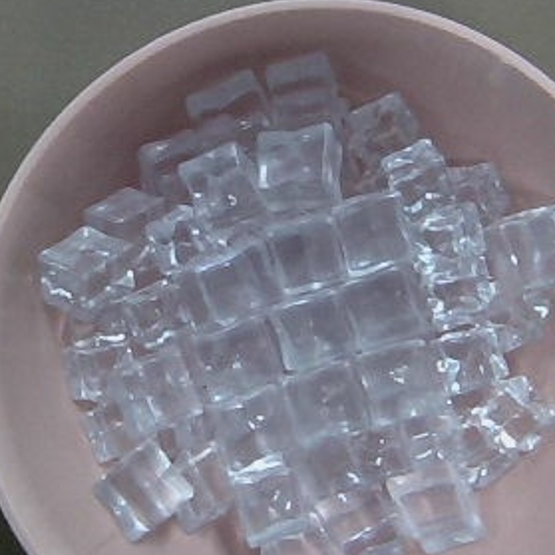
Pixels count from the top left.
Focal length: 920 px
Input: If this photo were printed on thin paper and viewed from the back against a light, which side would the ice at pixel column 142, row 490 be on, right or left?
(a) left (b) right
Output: (b)
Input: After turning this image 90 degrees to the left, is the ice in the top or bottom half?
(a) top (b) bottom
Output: (b)
